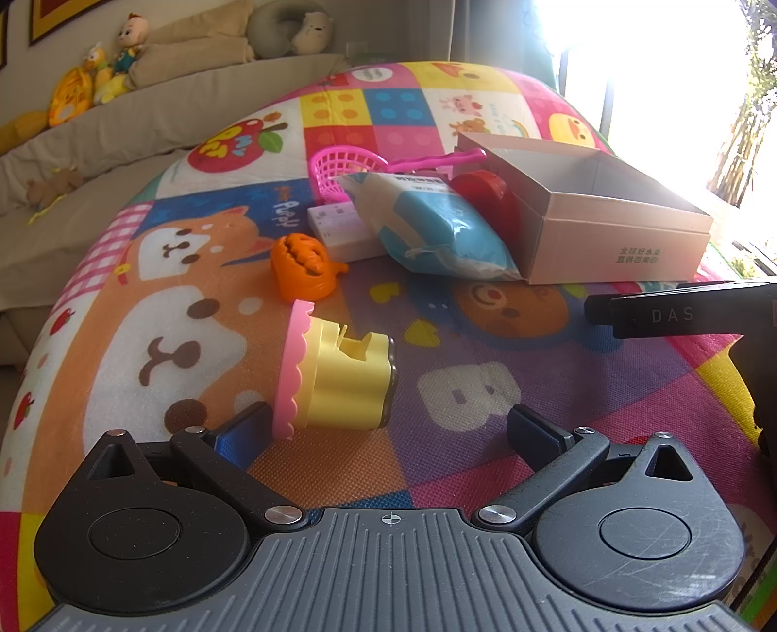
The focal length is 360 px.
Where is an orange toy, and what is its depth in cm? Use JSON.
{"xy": [304, 268], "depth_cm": 21.1}
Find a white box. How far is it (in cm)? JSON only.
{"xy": [335, 229], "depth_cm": 25.8}
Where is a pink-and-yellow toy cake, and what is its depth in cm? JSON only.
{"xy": [335, 375], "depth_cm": 12.4}
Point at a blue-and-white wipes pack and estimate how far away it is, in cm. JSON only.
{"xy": [437, 229], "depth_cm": 19.9}
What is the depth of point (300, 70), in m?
0.955
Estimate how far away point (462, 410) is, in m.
0.159
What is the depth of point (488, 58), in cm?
87.8
